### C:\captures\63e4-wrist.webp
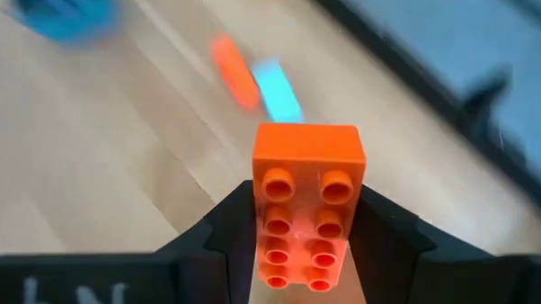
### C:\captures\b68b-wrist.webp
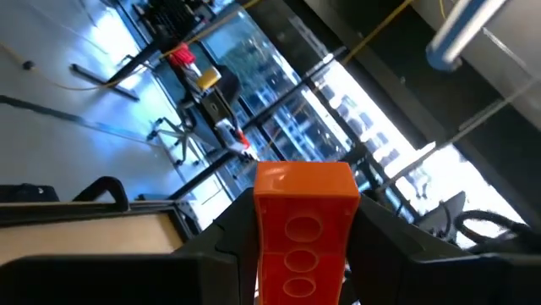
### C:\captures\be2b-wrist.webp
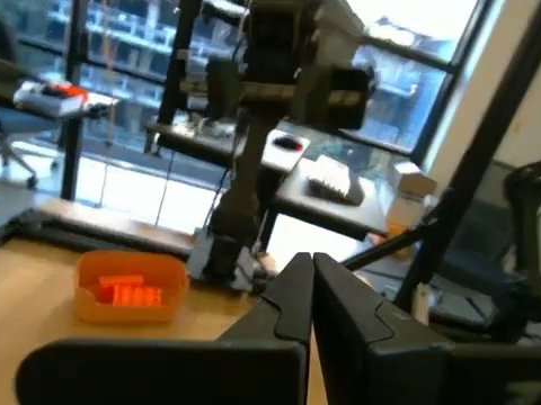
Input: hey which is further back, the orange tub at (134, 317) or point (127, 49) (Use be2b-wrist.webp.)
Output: point (127, 49)
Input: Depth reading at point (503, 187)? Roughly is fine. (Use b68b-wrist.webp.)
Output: 2.87 m
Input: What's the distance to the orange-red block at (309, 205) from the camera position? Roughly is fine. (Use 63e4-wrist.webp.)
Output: 0.09 m
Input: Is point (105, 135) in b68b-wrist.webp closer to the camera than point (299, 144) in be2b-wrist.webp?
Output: no
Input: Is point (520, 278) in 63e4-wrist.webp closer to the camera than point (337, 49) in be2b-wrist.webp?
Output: yes
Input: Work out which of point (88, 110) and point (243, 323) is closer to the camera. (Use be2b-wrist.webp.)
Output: point (243, 323)
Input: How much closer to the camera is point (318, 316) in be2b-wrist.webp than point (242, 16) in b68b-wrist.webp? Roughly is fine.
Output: 3.83 m
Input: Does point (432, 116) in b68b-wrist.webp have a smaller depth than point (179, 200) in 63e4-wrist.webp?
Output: no
